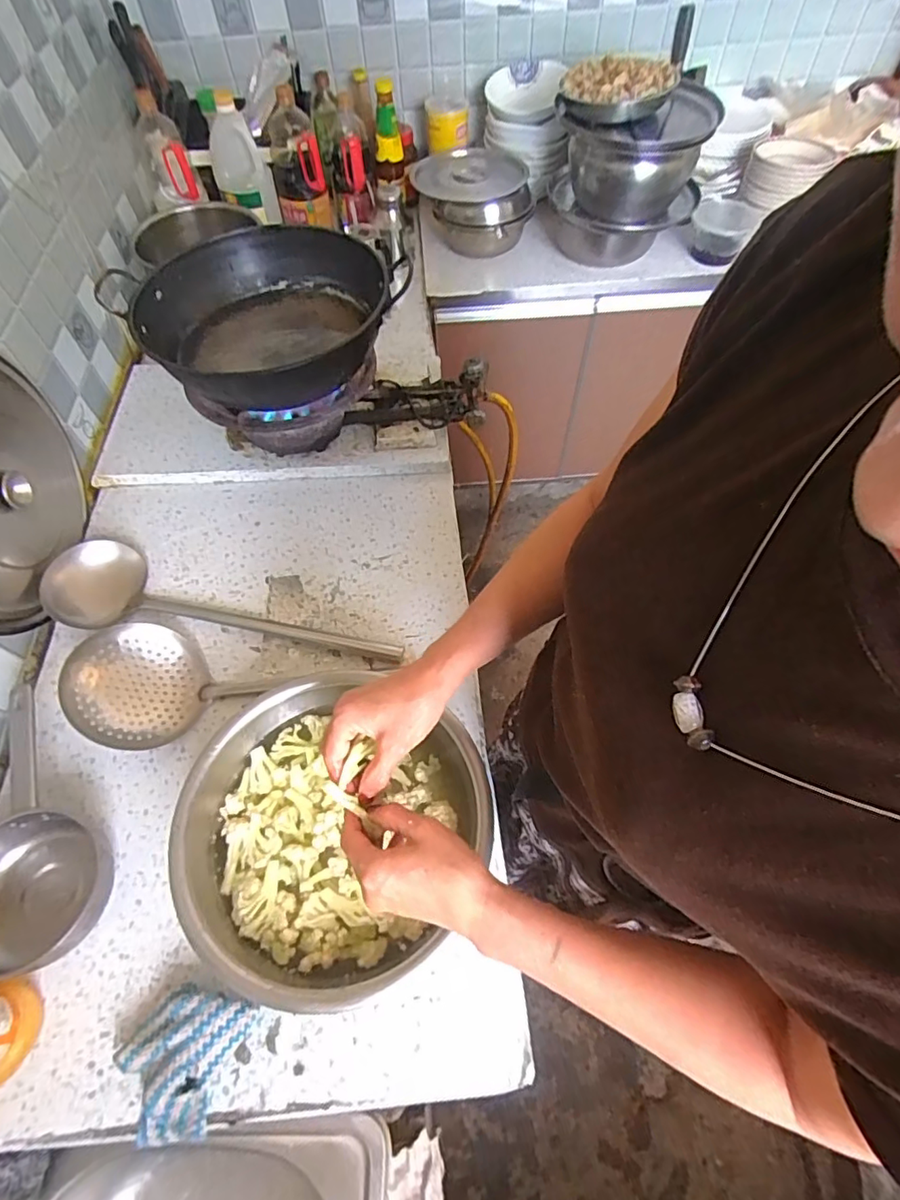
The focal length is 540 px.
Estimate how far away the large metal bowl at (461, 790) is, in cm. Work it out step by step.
Endpoints: (323, 674), (323, 1014)
True size ≈ 37.2 cm
Apparent size = 1014 - 674 = 340 px
Distance from the camera = focal length × true size / apparent size = 540 × 37.2 / 340 = 59.1 cm
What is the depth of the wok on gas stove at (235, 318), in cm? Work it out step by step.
Endpoints: (135, 342), (412, 260)
True size ≈ 43.2 cm
Apparent size = √((412 - 135)² + (342 - 260)²) = 289 px
Distance from the camera = focal length × true size / apparent size = 540 × 43.2 / 289 = 80.7 cm
